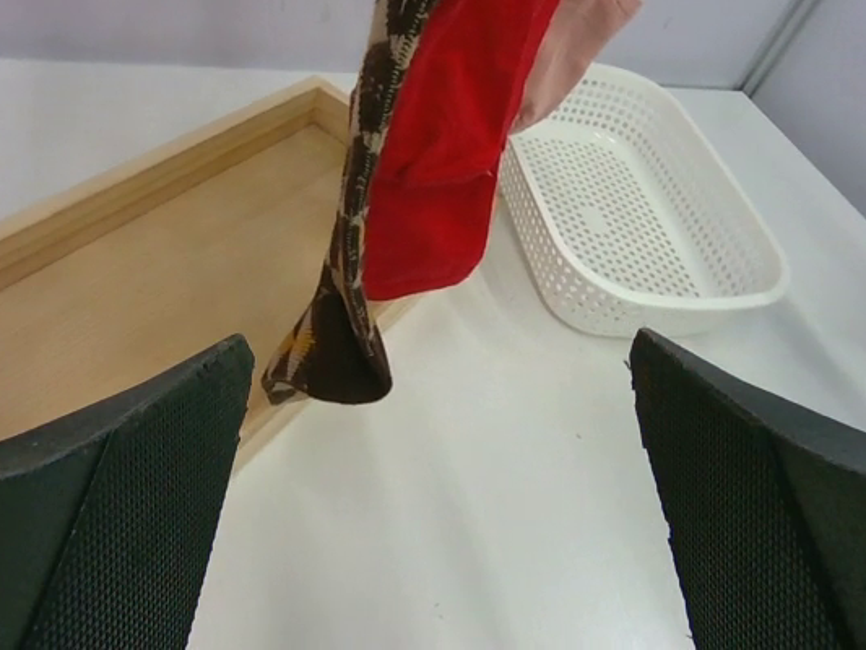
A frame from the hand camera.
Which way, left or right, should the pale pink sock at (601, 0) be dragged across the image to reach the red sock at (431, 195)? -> Left.
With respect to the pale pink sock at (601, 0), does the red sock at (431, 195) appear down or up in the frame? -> Down.
